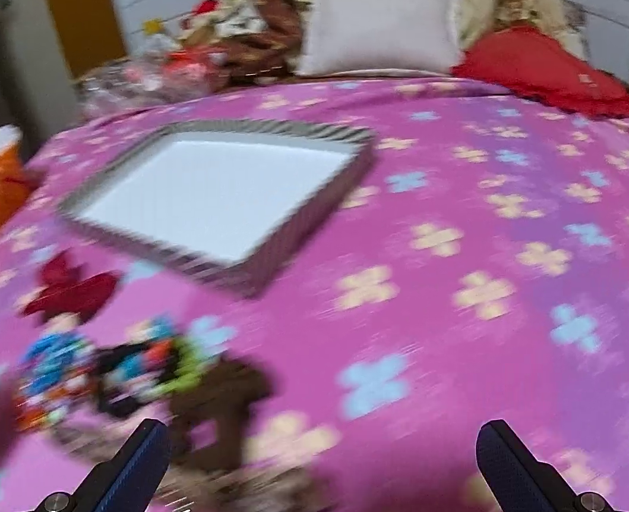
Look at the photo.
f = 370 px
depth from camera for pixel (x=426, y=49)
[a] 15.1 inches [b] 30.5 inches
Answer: [b]
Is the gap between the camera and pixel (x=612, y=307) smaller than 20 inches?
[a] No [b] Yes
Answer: [b]
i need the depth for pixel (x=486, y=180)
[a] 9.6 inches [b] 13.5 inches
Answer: [b]
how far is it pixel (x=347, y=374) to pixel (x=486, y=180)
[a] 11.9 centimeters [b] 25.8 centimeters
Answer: [b]
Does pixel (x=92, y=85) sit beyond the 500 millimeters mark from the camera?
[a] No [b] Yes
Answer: [b]
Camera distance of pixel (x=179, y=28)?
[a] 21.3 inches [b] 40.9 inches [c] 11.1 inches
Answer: [b]
